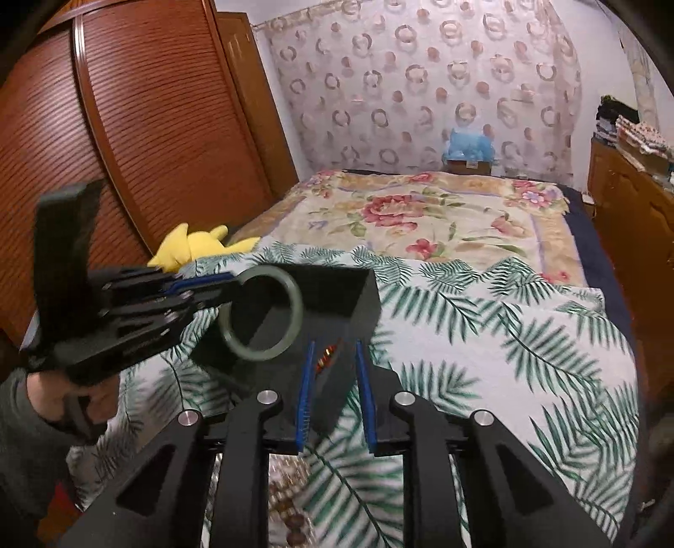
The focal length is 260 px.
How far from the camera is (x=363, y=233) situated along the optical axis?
3.007 feet

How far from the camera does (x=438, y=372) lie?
0.191m

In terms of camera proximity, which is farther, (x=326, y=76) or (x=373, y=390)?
(x=326, y=76)

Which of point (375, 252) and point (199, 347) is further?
point (375, 252)

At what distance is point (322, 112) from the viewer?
1.776 m

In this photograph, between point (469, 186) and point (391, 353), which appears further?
point (469, 186)

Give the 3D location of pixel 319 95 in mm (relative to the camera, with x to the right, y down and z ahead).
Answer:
(-124, -1508, 1669)

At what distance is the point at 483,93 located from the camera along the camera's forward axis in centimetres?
117.2

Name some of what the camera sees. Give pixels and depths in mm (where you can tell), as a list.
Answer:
- box [337, 291]: 245 mm
- red bracelet [327, 357]
- bangle [295, 304]
- wooden wardrobe [126, 126]

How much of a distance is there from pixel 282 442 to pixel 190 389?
235 millimetres

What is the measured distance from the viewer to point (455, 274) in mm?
616

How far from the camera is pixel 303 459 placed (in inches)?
6.46

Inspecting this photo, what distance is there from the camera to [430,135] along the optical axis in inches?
62.01

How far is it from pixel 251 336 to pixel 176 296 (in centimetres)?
12.6

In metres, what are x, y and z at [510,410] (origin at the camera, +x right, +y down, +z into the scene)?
(0.133, 0.096, 0.146)

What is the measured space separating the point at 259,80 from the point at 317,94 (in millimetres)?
527

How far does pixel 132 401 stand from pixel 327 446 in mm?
267

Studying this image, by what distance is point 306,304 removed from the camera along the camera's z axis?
0.276m
